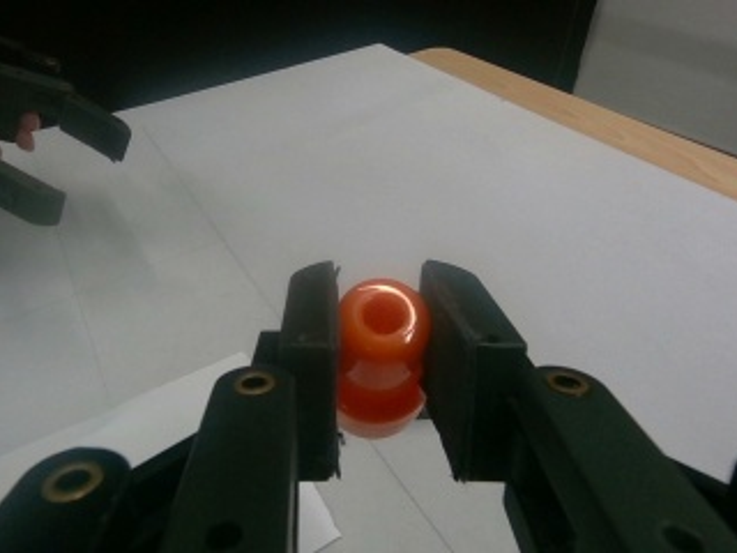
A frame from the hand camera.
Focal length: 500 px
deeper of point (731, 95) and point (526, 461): Point (731, 95).
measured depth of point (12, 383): 0.24 m.
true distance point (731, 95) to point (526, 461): 1.63 m.
